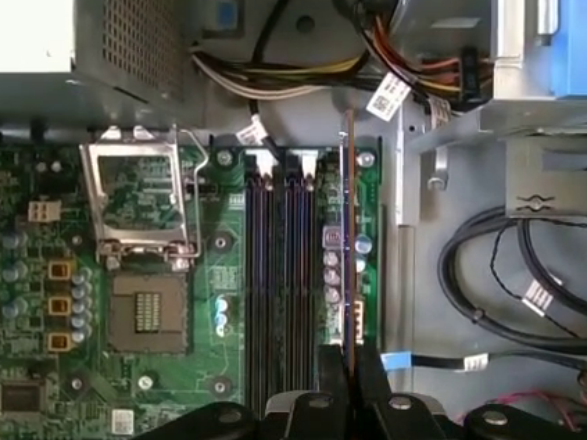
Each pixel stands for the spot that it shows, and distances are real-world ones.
> Estimate the distance that separates pixel (372, 210) and pixel (121, 392). No need to be exact. Write numbers in words.
Sixteen centimetres
> I'm trying to tell which is farther from the camera, pixel (96, 204) or pixel (407, 11).
Pixel (96, 204)
> Please verify whether the lens is less than 20 centimetres from pixel (358, 239). (yes/no)
No
> What distance is pixel (135, 218) from the camera at? No need to be exact. Write numbers in words.
Twenty-nine centimetres
> Does pixel (410, 99) lie beyond 54 centimetres of the camera? (yes/no)
No
> What distance separates pixel (96, 204) from pixel (407, 11)? No need to be exact. Write numbers in words.
Seventeen centimetres
